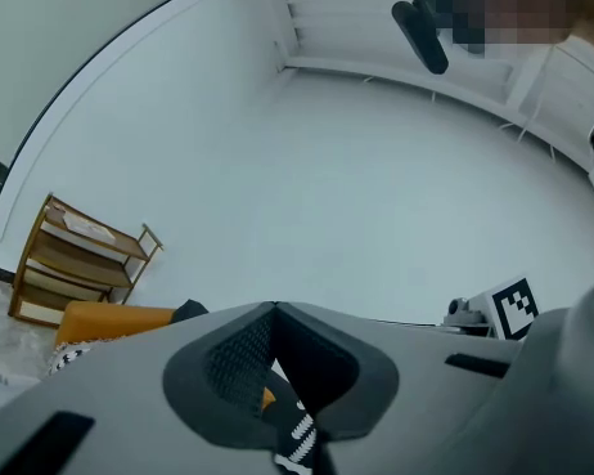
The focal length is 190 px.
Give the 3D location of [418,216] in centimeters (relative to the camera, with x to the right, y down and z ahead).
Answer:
(66.4, -9.5, 97.8)

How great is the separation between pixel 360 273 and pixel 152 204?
142.2 centimetres

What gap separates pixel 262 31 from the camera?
3.595 feet

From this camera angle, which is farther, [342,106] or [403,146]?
[342,106]

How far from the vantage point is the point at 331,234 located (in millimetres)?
1052

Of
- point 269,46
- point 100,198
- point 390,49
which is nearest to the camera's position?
point 100,198

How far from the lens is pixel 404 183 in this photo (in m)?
1.044

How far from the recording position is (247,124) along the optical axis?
4.761 ft

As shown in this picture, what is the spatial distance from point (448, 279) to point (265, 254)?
0.969m

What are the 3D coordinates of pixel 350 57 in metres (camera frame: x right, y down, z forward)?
(0.528, -1.597, 1.290)

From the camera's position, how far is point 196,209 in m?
1.294

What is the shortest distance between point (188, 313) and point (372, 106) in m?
1.896

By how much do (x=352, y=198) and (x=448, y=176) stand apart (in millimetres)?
620

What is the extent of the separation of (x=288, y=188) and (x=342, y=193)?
0.335 metres

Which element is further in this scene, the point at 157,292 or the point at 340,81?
the point at 340,81

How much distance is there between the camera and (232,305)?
1.044 meters

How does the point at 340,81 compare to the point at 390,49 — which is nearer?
the point at 390,49

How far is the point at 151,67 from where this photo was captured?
2.213 ft

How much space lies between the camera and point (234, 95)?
4.153ft

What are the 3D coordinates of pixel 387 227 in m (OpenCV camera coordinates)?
(0.485, -0.046, 1.001)

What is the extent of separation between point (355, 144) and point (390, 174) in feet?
1.024

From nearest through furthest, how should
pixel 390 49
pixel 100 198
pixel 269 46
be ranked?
1. pixel 100 198
2. pixel 390 49
3. pixel 269 46

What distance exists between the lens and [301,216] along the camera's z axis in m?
1.117
